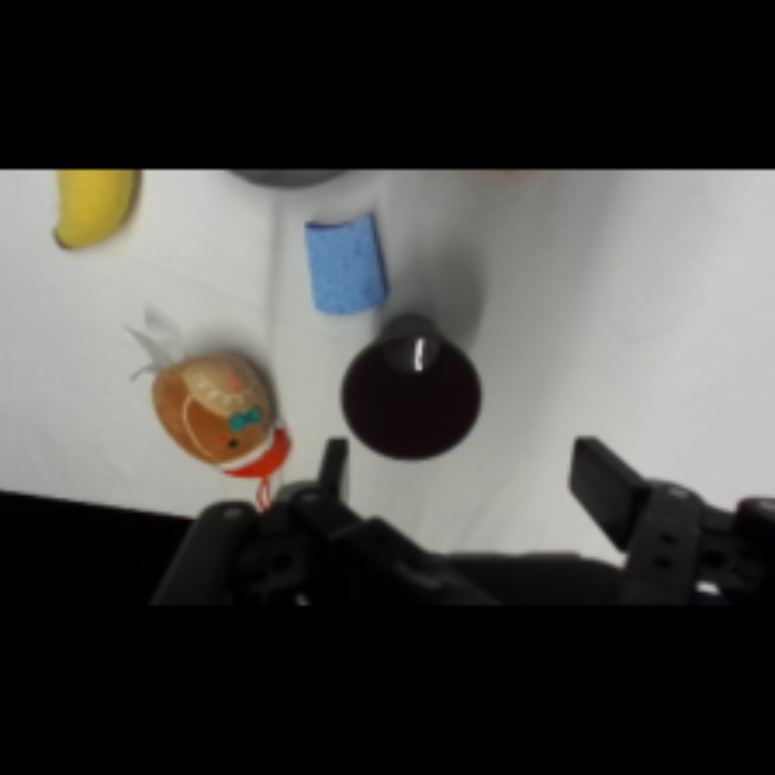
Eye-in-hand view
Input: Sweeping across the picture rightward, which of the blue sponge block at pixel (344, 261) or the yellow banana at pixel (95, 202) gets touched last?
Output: the blue sponge block
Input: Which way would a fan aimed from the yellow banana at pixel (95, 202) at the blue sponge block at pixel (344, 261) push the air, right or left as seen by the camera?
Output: right
